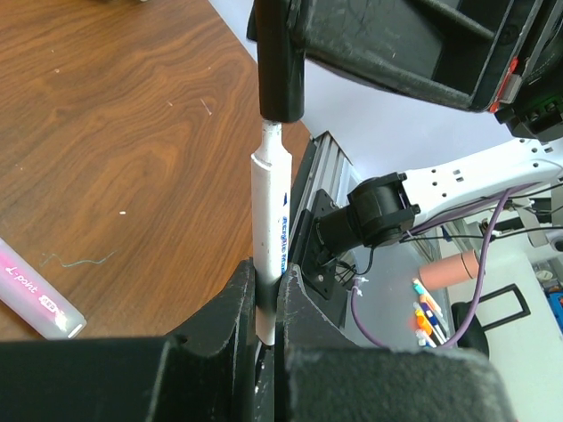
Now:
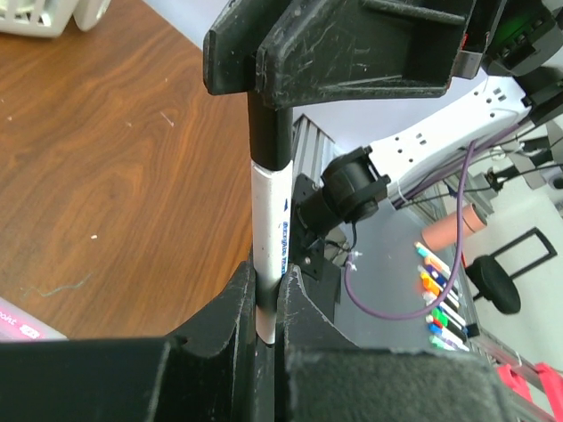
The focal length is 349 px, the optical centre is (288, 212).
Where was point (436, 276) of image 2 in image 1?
[430, 315]
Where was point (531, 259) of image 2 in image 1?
[505, 314]
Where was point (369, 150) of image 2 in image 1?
[403, 177]
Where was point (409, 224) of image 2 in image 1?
[409, 260]
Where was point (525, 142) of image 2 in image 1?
[535, 200]
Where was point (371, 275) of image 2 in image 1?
[373, 303]
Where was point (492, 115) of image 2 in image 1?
[535, 165]
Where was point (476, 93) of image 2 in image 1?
[521, 141]
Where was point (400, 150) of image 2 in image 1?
[435, 183]
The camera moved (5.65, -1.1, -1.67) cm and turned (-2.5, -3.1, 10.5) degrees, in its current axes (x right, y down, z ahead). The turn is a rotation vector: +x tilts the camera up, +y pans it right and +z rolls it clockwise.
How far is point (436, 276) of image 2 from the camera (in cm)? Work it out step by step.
Match in image 1: (430, 315)
Lens distortion: small
Without the rotation = (430, 315) rotated by (2.5, 3.1, -10.5) degrees = (466, 272)
Parallax in x = 466 - 436 = 30 px
Pixels from centre = 466 - 288 = 178 px
Depth = (focal length * move right - pixels from centre * move ahead) / parallax = (349 * 5.65 - 178 * (-1.67)) / 30 = (1971.85 - (-297.26)) / 30 = 2269.11 / 30 = 75.6 cm
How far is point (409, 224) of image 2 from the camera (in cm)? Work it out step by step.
Match in image 1: (409, 260)
Lens distortion: small
Without the rotation = (409, 260) rotated by (2.5, 3.1, -10.5) degrees = (435, 221)
Parallax in x = 435 - 409 = 26 px
Pixels from centre = 435 - 288 = 147 px
Depth = (focal length * move right - pixels from centre * move ahead) / parallax = (349 * 5.65 - 147 * (-1.67)) / 26 = (1971.85 - (-245.49)) / 26 = 2217.34 / 26 = 85.3 cm
